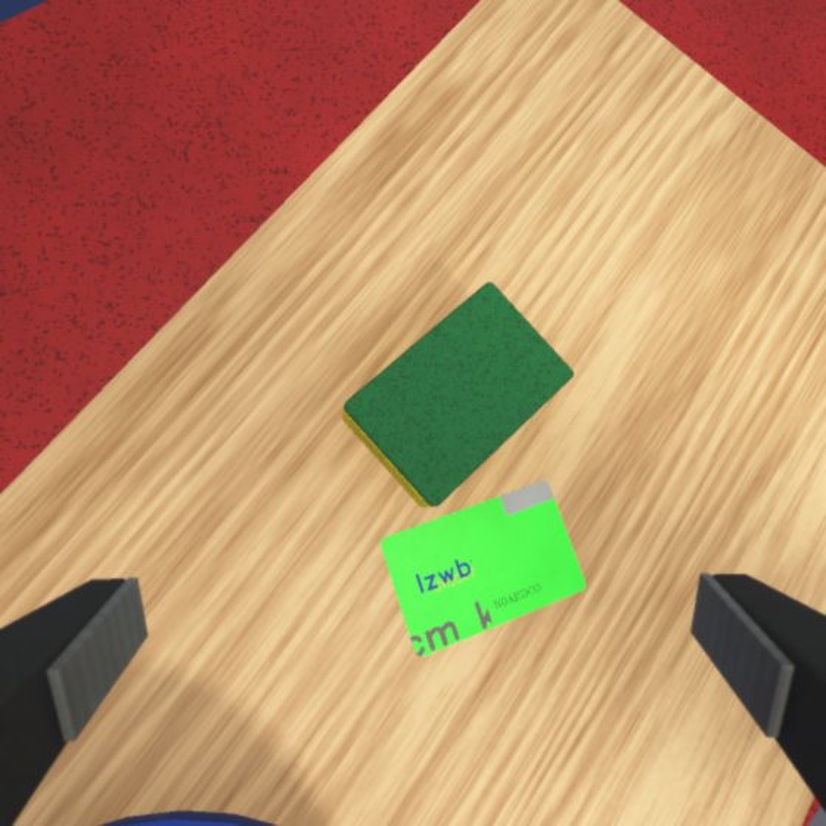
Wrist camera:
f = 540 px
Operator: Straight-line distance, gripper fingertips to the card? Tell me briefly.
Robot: It's 151 millimeters.
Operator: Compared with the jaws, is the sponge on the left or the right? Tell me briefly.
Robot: Right, as far as I can tell.
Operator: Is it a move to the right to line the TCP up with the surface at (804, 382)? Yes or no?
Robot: Yes
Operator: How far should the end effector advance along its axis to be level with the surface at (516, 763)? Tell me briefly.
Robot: The surface at (516, 763): 93 millimeters.
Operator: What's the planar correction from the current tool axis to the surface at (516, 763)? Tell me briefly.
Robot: 44 millimeters to the right and 149 millimeters down, roughly.
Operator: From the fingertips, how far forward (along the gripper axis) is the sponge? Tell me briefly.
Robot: 134 millimeters or so.
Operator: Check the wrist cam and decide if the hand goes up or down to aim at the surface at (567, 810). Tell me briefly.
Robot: The answer is down.
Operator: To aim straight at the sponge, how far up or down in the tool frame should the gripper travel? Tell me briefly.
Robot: The sponge is 6 millimeters up.
